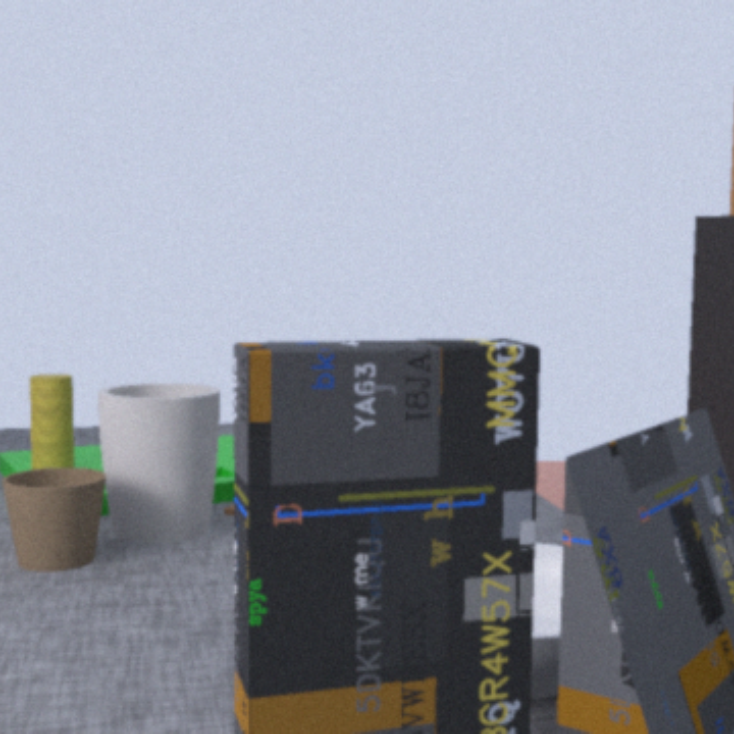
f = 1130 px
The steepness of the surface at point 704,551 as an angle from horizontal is 69°.
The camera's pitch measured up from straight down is 83°.
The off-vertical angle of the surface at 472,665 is 0°.
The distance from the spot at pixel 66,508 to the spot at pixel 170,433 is 7 cm.
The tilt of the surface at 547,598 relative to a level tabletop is 45°.
